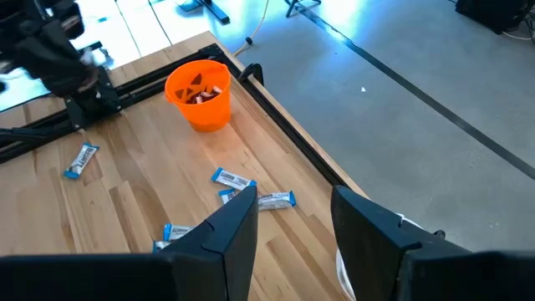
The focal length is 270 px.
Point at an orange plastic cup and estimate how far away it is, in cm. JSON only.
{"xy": [201, 74], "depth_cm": 67.4}
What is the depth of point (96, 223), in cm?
55.3
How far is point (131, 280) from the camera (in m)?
0.035
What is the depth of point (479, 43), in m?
2.159
